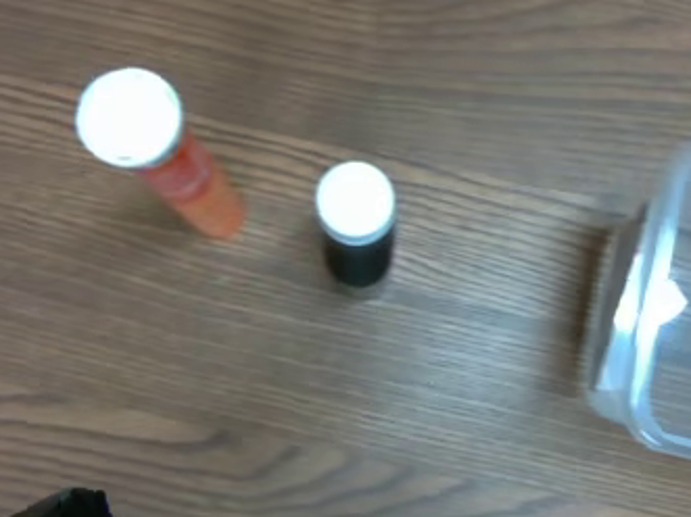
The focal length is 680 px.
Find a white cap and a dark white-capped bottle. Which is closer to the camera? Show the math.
White cap: pixel (128, 111), depth ≈ 22.9 cm
Dark white-capped bottle: pixel (355, 192), depth ≈ 25.7 cm
Comparison: 22.9 < 25.7
Answer: white cap
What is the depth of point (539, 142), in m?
0.383
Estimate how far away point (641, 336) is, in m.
0.284
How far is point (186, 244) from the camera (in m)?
0.360
